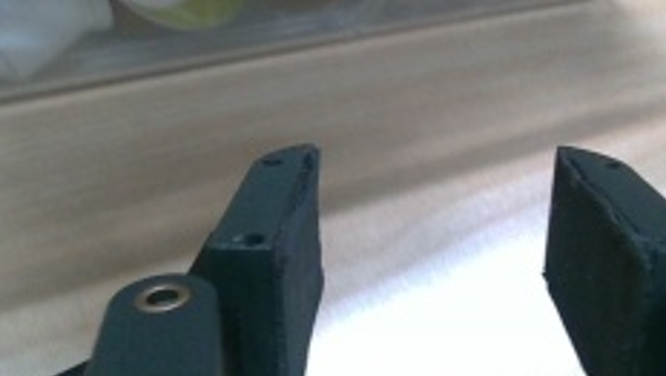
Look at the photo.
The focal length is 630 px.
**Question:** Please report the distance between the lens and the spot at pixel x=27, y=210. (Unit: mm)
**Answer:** The camera is 165 mm from the spot at pixel x=27, y=210.

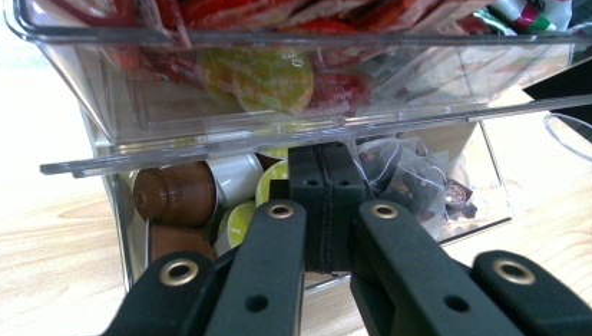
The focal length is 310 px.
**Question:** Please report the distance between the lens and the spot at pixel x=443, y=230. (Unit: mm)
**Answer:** The camera is 229 mm from the spot at pixel x=443, y=230.

